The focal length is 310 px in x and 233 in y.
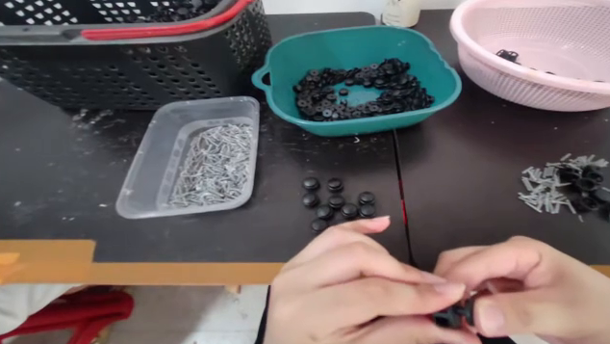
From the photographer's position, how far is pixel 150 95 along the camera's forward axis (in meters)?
0.40

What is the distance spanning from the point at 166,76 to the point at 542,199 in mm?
441

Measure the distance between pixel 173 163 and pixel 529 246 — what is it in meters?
0.34

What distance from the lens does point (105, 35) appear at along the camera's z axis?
269 mm

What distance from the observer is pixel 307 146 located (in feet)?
1.23

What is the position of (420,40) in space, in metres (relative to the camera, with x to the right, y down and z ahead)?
(0.146, -0.218, 0.337)

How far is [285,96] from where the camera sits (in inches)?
14.61

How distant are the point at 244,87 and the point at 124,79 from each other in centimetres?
13.5

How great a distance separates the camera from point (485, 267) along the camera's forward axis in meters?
0.18

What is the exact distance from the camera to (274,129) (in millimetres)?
399

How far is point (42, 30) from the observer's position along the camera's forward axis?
10.68 inches

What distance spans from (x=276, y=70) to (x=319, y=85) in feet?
0.26

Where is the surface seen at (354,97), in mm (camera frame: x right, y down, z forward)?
(67, -135, 400)

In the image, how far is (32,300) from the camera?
2.143 feet

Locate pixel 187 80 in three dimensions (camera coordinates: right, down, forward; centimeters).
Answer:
(-13.7, -14.2, 35.5)

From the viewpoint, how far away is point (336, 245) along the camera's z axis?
6.99 inches
